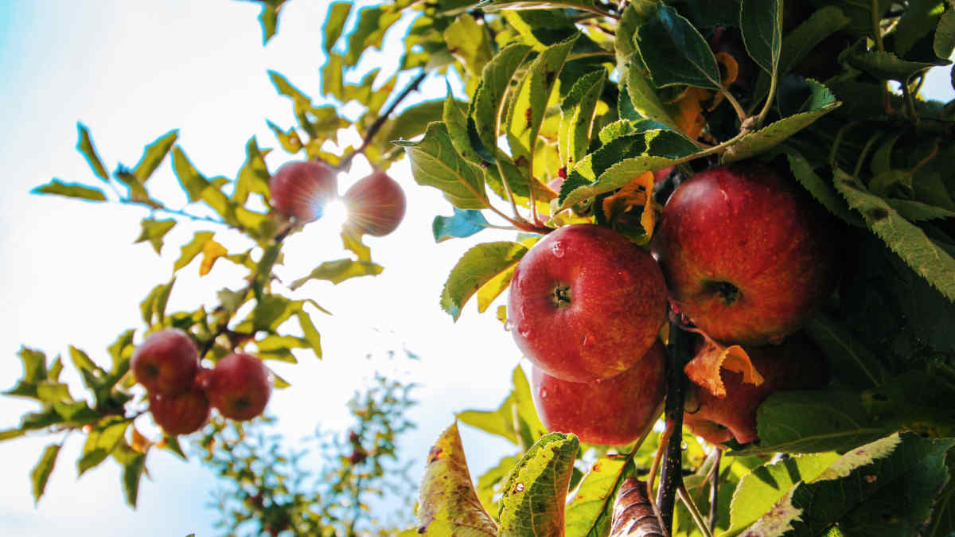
Measured from the camera, the cluster of apples seen at (703, 280) is thirty-two centimetres away.
A straight line from the green leaf seen at (815, 422) to the ripe red apple seen at (745, 253) would be eight centimetres long.
The distance separating the yellow leaf seen at (719, 361) and the cluster of apples seen at (703, 280) is roughly four centimetres.
Relative to the camera, the ripe red apple seen at (745, 253) sits at a depth of thirty-one centimetres.
Taking depth into account, the leaf with brown spots seen at (450, 493) and pixel (709, 245) are fifteen centimetres apart.
Measured from the camera, the leaf with brown spots seen at (450, 493) is thirty-one centimetres away.
Taking depth into account, pixel (928, 379) and pixel (885, 323) are three centimetres apart.
The green leaf seen at (815, 422) has a depth from the camera of thirty-two centimetres.
